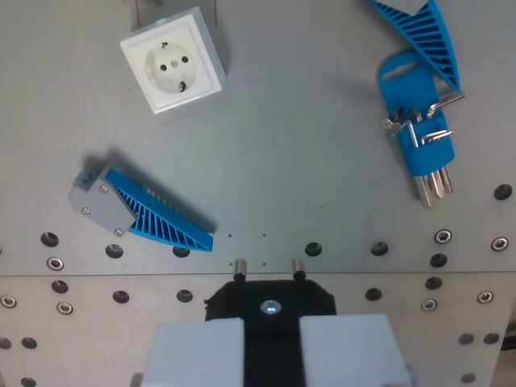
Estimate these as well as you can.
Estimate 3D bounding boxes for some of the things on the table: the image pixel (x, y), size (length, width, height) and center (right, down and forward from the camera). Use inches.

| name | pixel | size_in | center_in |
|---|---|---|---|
| white power socket | [175, 60] | [2.5, 2.4, 2.0] | [-2.6, -4.4, 15.8] |

